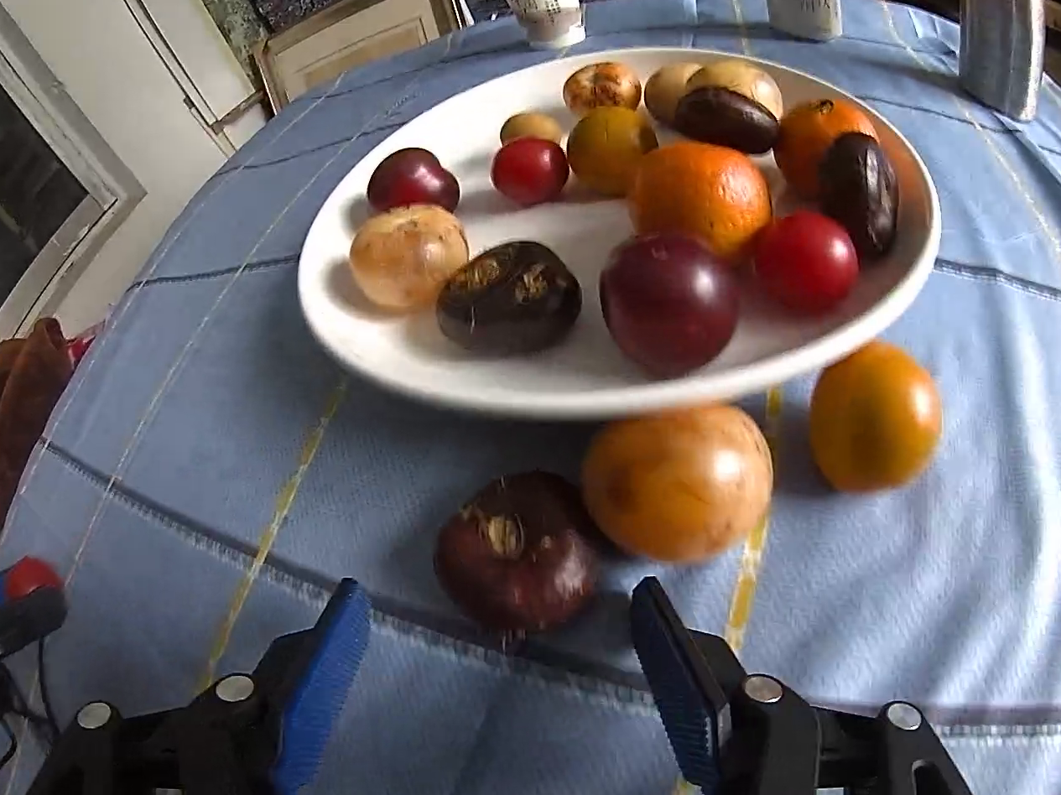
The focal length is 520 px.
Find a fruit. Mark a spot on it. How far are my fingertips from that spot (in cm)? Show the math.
Where the fingertips would meet: at (507, 598), depth ≈ 12.9 cm
Fruit: at (678, 484), depth ≈ 10.0 cm
Ahead = object depth - fingertip depth = 10.0 - 12.9 = -2.9 cm
Right of the fingertips ≈ 3.4 cm
Down from the fingertips ≈ -3.1 cm
Distance = sqrt(ahead^2 + right^2 + down^2) = sqrt((-2.9)^2 + 3.4^2 + (-3.1)^2) = 5.4 cm
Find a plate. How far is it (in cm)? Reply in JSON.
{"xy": [347, 324], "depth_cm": 16.9}
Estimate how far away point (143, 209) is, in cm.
98.1
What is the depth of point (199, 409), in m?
0.234
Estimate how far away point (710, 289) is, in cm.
11.3
